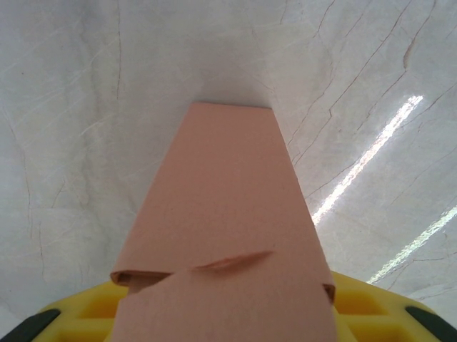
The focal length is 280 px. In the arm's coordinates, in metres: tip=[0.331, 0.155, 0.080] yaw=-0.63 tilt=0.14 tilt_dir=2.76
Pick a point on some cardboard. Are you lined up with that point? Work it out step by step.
Cardboard: pixel (248, 297)
Where the gripper would land: (246, 174)
Error right in the image ≈ 0.007 m
Error up in the image ≈ 0.029 m (as if seen from straight overhead; perspective puts the point's pixel below the landing spot)
Image right, in the arm's axes = (cos(yaw), sin(yaw)) = (cos(-0.63), sin(-0.63)) = (0.808, -0.589)
Image up, in the arm's axes = (-sin(yaw), cos(yaw)) = (0.589, 0.808)
Move = error right · image right + error up · image up = 0.007 · (0.808, -0.589) + 0.029 · (0.589, 0.808) = (0.023, 0.019) m
New position = tip + move = (0.331, 0.155) + (0.023, 0.019) = (0.354, 0.174) m
Length of the move = √(0.023² + 0.019²) = 0.030 m
Lined up (within 0.02 m)? 0.030 ≥ 0.02, so no
